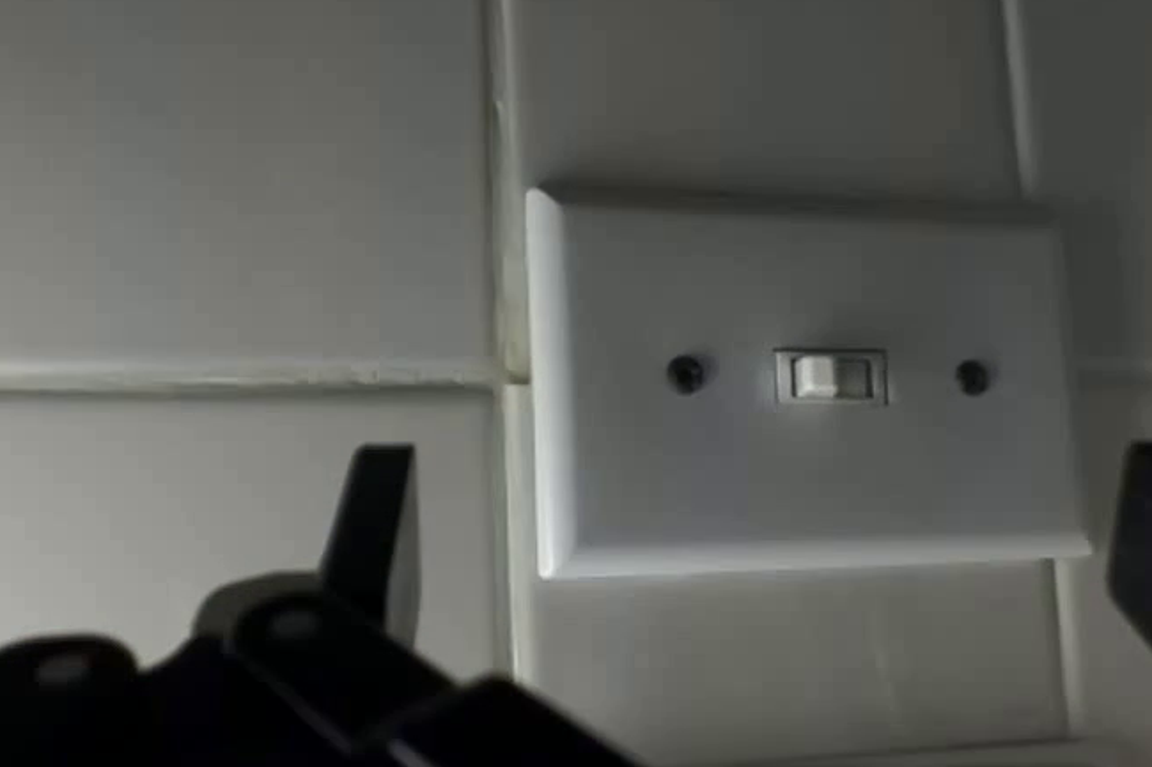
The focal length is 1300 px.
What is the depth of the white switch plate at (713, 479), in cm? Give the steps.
Physical size ~ 6.7 cm
Opposite edges: (801, 211), (813, 567)
Apparent size = sqrt((813 - 801)**2 + (567 - 211)**2) = 356 px
Depth = focal length * physical size / apparent size = 1300 * 6.7 / 356 = 24.5 cm
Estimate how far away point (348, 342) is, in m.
0.224
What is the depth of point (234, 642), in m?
0.113
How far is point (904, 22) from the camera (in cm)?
26.8
